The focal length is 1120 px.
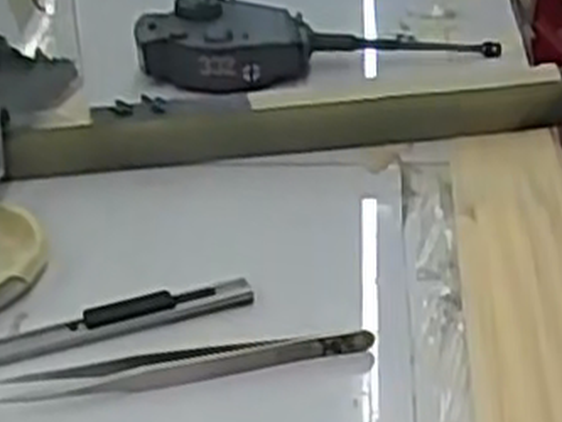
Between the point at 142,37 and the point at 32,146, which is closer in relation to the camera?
the point at 32,146

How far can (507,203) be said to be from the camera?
1.543ft

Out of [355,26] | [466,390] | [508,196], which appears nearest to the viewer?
[466,390]

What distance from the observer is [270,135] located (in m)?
0.522

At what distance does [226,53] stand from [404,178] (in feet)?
0.417

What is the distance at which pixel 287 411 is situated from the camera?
37.5 cm

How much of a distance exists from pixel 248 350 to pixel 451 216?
12.4cm

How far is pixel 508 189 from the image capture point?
48.0cm

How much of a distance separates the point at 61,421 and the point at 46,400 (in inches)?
0.43

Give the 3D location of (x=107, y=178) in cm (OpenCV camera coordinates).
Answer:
(-7.6, -1.4, 51.5)

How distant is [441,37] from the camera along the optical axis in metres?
0.628

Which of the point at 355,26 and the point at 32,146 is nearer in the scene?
the point at 32,146

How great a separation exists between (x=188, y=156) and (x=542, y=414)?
0.745 feet

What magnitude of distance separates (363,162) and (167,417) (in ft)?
0.635

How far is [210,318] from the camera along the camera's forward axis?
0.415 m

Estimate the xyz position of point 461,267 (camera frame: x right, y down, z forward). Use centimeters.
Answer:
(7.1, 2.2, 43.7)

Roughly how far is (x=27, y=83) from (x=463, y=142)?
0.721 feet

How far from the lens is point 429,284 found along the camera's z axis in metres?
0.434

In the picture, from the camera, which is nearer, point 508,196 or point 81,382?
point 81,382

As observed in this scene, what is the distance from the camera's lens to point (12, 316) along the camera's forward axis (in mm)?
424

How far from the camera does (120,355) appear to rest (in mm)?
394

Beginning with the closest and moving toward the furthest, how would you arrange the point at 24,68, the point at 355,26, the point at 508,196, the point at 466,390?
the point at 466,390
the point at 508,196
the point at 24,68
the point at 355,26

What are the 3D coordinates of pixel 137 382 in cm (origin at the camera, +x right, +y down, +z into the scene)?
(-4.8, 5.8, 38.3)
